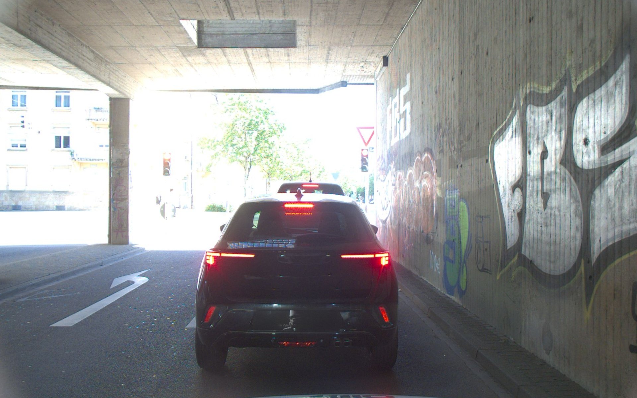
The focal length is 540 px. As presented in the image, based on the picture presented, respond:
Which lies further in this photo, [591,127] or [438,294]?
[438,294]

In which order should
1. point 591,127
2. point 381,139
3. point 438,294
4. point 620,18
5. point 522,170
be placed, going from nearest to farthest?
point 620,18, point 591,127, point 522,170, point 438,294, point 381,139

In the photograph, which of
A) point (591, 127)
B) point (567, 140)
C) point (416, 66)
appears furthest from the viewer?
point (416, 66)

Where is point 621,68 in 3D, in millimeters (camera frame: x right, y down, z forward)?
(2073, -845, 3733)

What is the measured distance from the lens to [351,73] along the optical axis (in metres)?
15.5

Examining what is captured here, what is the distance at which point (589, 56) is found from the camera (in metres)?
4.16

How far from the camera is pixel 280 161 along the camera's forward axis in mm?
60663

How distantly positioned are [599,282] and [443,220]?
4425 millimetres

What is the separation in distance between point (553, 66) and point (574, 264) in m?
1.66

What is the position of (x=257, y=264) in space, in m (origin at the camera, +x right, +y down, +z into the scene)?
(-0.54, 0.53, 4.33)

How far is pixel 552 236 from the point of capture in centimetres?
475

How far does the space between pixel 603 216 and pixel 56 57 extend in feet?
34.7

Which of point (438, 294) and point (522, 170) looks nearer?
point (522, 170)

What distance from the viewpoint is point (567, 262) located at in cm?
448

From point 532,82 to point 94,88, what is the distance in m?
11.9

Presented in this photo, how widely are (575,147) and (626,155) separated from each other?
67 centimetres

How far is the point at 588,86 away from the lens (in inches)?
165

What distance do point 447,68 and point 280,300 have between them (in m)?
5.19

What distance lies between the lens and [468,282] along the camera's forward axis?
23.4ft

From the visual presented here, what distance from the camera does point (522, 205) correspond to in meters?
5.51

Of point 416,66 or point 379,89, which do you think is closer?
point 416,66

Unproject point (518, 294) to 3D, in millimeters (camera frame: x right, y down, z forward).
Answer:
(1995, 964, 5478)

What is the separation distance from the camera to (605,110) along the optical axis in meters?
3.93
